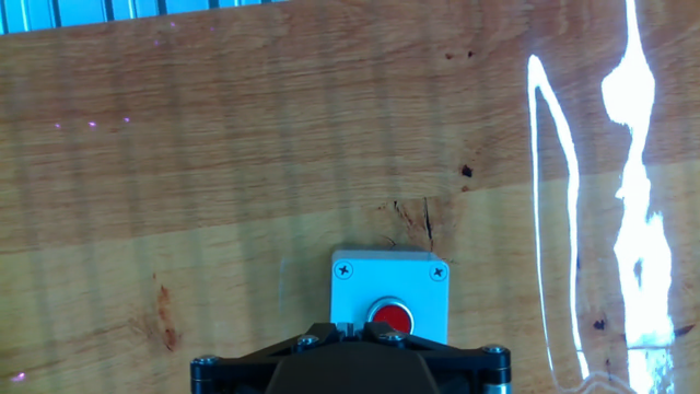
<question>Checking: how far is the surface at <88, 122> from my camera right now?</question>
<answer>~379 millimeters</answer>
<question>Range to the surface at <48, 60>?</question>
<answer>~376 millimeters</answer>
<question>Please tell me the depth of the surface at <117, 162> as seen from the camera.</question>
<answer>~382 millimeters</answer>
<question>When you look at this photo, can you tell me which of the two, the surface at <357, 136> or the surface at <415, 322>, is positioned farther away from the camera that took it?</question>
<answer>the surface at <357, 136></answer>
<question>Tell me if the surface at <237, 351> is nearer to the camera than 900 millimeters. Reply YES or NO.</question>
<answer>YES</answer>
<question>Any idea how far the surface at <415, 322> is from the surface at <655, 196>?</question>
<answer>~239 millimeters</answer>
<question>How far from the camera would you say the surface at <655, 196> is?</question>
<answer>~403 millimeters</answer>
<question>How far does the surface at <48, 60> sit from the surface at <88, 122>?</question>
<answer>~54 millimeters</answer>
